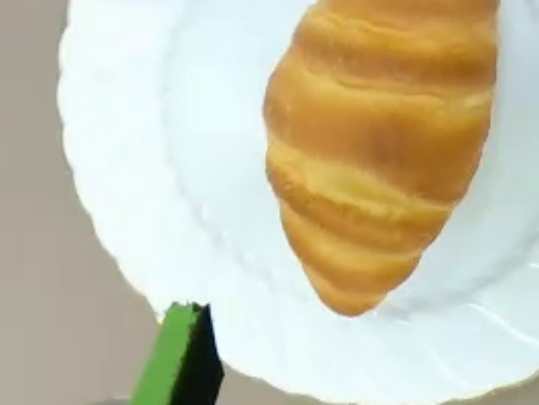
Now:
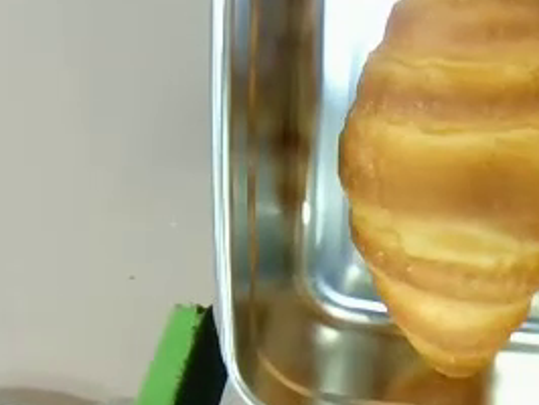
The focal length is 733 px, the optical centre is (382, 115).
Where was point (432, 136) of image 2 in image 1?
moved
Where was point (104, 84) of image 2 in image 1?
out of view
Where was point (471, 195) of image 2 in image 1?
moved
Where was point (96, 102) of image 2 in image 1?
out of view
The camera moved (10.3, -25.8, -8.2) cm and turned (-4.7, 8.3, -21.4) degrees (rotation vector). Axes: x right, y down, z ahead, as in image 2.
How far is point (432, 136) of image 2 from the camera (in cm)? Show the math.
Match in image 1: it moved, so can't triangulate
Depth by eye ≈ 18.1 cm
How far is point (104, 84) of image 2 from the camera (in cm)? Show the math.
Match in image 1: out of view, so can't triangulate
Depth by eye ≈ 23.8 cm
